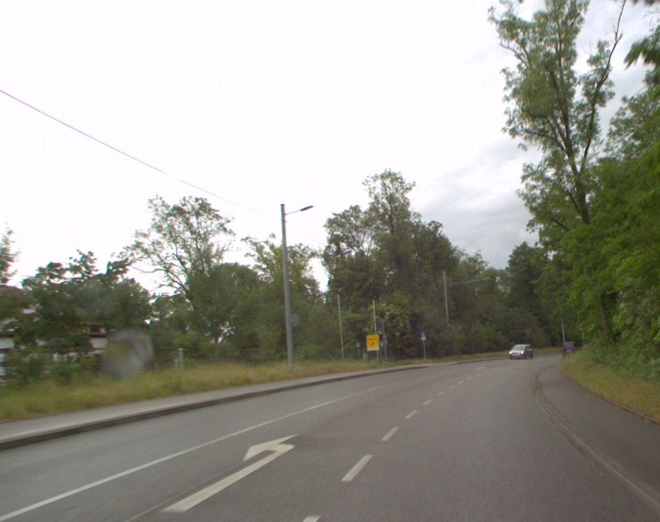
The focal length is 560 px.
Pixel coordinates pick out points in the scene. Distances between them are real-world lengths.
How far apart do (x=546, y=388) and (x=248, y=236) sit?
69.3 metres

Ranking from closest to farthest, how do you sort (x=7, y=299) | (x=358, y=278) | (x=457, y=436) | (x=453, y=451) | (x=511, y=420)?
(x=453, y=451)
(x=457, y=436)
(x=511, y=420)
(x=7, y=299)
(x=358, y=278)

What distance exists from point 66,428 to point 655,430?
1024 cm

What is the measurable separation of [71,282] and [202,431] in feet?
135

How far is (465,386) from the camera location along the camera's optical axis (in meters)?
20.6

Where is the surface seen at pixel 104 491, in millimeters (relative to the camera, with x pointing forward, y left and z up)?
(6237, 2364, -2462)

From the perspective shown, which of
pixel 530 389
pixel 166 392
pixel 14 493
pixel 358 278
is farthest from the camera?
pixel 358 278

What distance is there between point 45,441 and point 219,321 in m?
23.7

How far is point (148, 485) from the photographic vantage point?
6443 millimetres

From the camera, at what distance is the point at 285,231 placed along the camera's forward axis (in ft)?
103

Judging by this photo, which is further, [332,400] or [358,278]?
[358,278]

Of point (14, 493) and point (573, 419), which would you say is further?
point (573, 419)

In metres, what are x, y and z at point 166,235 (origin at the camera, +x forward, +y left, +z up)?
(68.86, 17.68, 2.43)

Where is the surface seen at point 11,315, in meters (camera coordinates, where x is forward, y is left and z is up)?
(21.58, 10.71, -2.02)

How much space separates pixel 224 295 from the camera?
34477mm

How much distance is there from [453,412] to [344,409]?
277 centimetres

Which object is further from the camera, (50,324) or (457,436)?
(50,324)

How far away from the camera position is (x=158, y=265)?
228 feet

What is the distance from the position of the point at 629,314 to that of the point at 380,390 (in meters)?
9.18

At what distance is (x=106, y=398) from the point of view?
1729 centimetres

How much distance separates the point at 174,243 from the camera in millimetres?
68194

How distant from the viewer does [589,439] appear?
7454 millimetres

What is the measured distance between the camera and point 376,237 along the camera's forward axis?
5972cm
